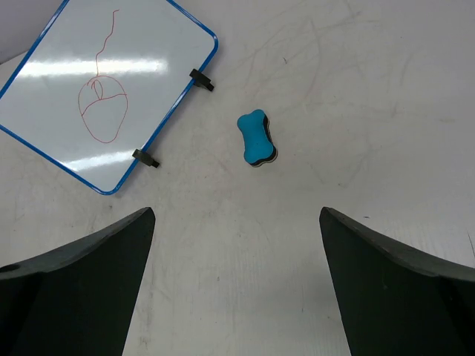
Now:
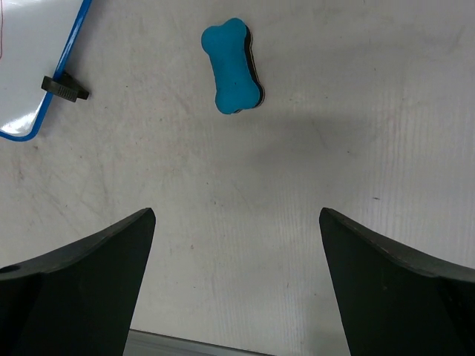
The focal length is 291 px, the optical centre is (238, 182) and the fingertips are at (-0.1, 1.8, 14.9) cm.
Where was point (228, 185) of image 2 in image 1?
[251, 220]
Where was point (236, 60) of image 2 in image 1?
[258, 130]
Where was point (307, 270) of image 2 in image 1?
[319, 292]
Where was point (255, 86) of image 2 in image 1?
[270, 144]
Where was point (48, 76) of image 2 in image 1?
[138, 149]
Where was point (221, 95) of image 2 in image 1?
[247, 151]
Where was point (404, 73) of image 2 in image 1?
[367, 130]
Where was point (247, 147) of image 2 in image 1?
[265, 190]
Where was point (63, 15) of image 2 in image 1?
[156, 116]
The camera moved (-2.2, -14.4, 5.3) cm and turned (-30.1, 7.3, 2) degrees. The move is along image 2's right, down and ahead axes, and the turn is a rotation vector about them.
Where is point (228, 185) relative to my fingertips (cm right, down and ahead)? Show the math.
In image 1: (251, 220)
Lens distortion: small
Corrected for the turn = (251, 220) rotated by (30.1, -7.3, -2) degrees = (211, 60)
Disparity in y = 60 − 185 = -125 px
Pixels from centre = 60 − 182 = -122 px
Depth = (focal length × move down − pixels from centre × move ahead) / disparity = (291 × (-14.4) − (-122) × 5.3) / (-125) = (-4190.4 − (-646.6)) / (-125) = -3543.8 / (-125) = 28.4 cm
Right of the camera = (x − centre x) × depth / focal length = (228 − 238) × 28.4 / 291 = -1.0 cm
Down from the camera = (y − centre y) × depth / focal length = (185 − 182) × 28.4 / 291 = 0.3 cm
From the fingertips = (right, down, depth) − fingertips = (-1.0, 0.3, 28.4) − (-0.1, 1.8, 14.9) = (-0.9, -1.5, 13.5) cm
Between the fingers? no
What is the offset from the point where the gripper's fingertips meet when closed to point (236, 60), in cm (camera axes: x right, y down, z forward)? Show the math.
In image 1: (258, 130)
Lens distortion: small
Corrected for the turn = (258, 130) rotated by (30.1, -7.3, -2) degrees = (215, -65)
Disparity in y = -65 − 60 = -125 px
Pixels from centre = -65 − 182 = -247 px
Depth = (focal length × move down − pixels from centre × move ahead) / disparity = (291 × (-14.4) − (-247) × 5.3) / (-125) = (-4190.4 − (-1309.1)) / (-125) = -2881.3 / (-125) = 23.1 cm
Right of the camera = (x − centre x) × depth / focal length = (236 − 238) × 23.1 / 291 = -0.2 cm
Down from the camera = (y − centre y) × depth / focal length = (60 − 182) × 23.1 / 291 = -9.7 cm
From the fingertips = (right, down, depth) − fingertips = (-0.2, -9.7, 23.1) − (-0.1, 1.8, 14.9) = (-0.1, -11.5, 8.2) cm
Between the fingers? no
